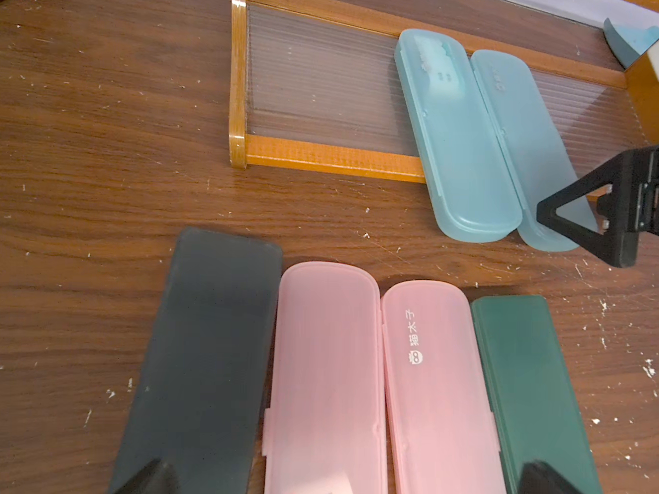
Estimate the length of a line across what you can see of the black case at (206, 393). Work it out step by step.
Real size ≈ 7.0 cm
Edges: (138, 381), (262, 403)
Size in pixels = √((262 − 138)² + (403 − 381)²) = 126 px
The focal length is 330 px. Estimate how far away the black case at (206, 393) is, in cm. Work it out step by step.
Distance from the camera = focal length × real size ÷ size in pixels = 330 × 7.0 ÷ 126 = 18.3 cm
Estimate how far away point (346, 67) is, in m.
0.337
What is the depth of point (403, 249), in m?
0.293
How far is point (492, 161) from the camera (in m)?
0.300
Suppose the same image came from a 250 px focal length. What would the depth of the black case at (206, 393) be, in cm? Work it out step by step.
Distance from the camera = focal length × real size ÷ size in pixels = 250 × 7.0 ÷ 126 = 13.9 cm
